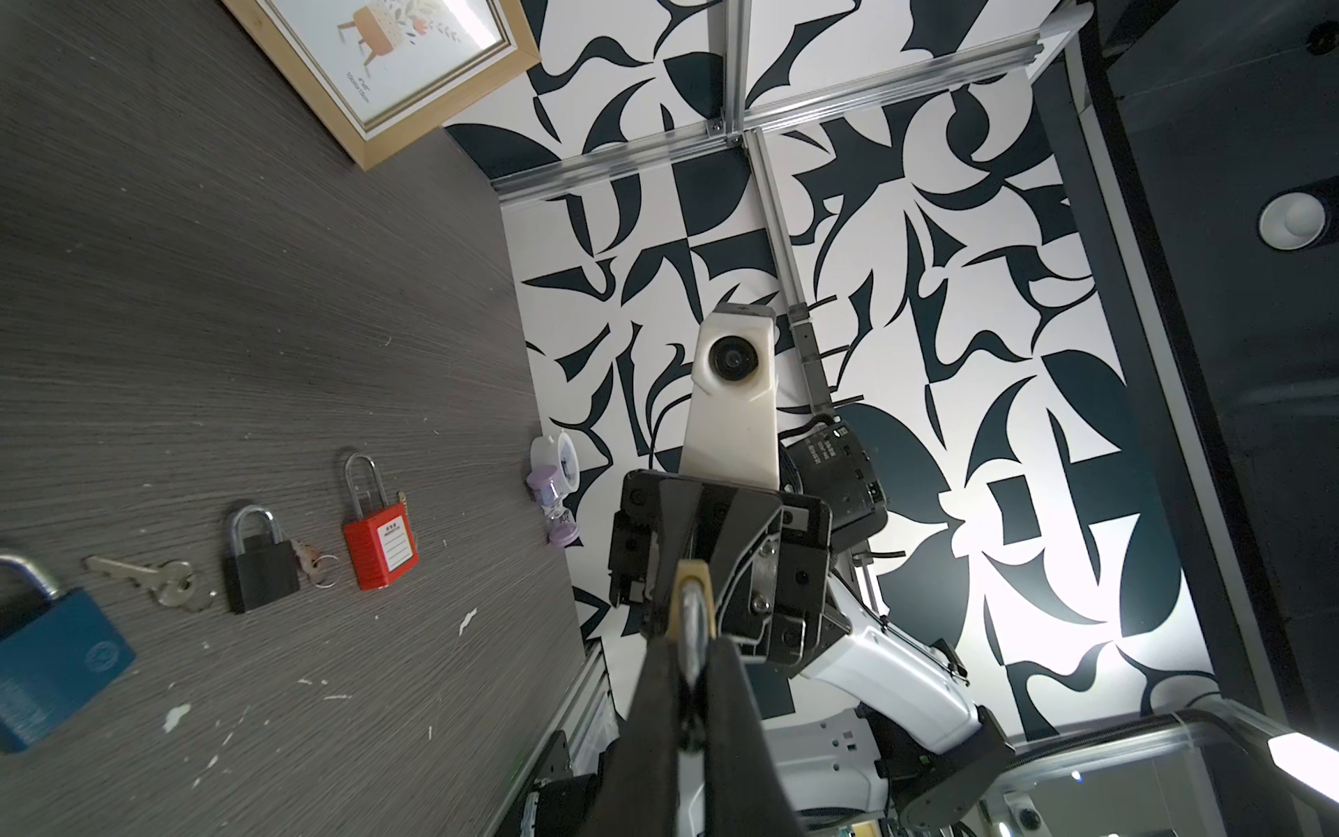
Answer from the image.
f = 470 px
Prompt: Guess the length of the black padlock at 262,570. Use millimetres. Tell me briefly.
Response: Best guess, 52 millimetres.

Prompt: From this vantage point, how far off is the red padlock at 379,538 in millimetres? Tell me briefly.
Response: The camera is 323 millimetres from the red padlock at 379,538.

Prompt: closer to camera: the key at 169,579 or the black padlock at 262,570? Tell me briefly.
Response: The key, by the look of it.

